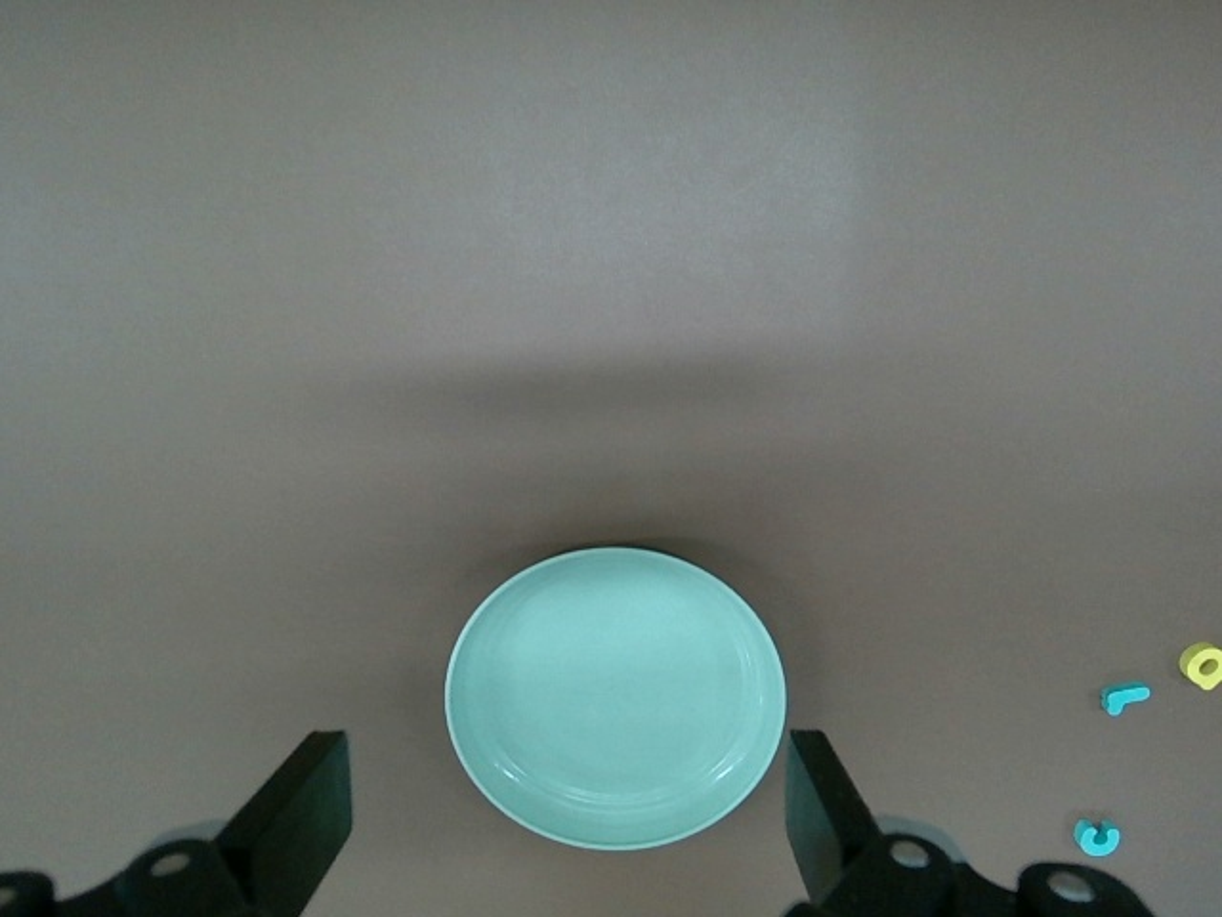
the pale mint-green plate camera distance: 44.8 centimeters.
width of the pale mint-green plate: 19.7 centimeters.
